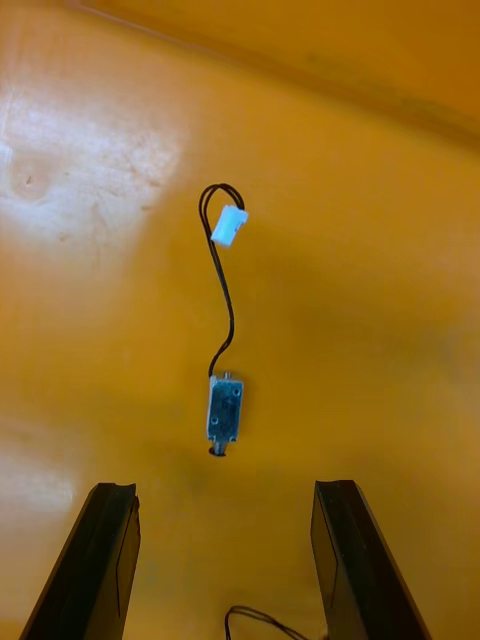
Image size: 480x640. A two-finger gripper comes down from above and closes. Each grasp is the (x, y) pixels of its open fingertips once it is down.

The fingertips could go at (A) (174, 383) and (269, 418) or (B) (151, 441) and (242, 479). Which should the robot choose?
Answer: A

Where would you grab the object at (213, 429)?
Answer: [[176, 399], [271, 397]]

